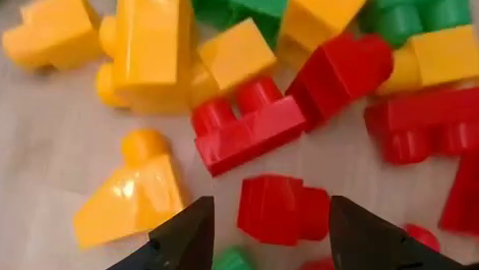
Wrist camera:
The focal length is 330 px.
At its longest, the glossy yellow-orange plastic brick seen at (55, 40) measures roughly 6 centimetres.
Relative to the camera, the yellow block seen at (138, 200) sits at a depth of 18 centimetres.
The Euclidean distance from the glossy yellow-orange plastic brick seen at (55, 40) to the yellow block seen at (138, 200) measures 11 centimetres.
